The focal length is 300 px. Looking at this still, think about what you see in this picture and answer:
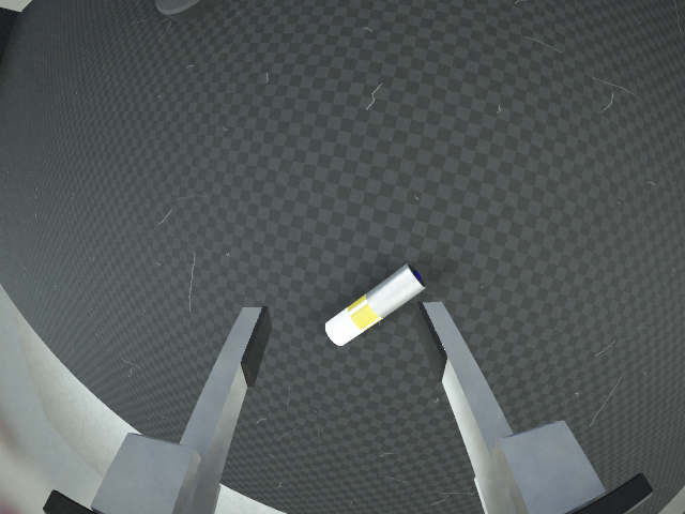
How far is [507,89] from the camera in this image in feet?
0.477

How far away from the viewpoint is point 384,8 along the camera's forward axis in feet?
0.493

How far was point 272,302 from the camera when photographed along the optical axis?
206 millimetres

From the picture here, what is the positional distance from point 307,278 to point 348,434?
13.4 cm

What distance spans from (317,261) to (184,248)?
112 mm

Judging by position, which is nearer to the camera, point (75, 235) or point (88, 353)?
point (75, 235)

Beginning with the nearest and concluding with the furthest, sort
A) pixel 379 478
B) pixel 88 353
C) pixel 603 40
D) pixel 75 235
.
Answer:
1. pixel 603 40
2. pixel 379 478
3. pixel 75 235
4. pixel 88 353

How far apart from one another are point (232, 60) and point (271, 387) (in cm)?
25.5

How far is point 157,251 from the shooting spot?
0.224 metres

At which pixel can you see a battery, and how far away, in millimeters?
(375, 305), 171 millimeters

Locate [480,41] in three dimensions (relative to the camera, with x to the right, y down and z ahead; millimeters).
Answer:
(87, -137, 142)

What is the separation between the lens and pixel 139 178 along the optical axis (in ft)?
0.709

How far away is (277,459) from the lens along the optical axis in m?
0.242

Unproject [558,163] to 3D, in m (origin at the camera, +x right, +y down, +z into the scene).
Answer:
(0.134, -0.058, 0.147)

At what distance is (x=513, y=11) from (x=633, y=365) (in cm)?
28.3

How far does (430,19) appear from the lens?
146 mm

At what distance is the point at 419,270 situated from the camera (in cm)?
18.0

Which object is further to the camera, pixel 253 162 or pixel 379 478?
pixel 379 478
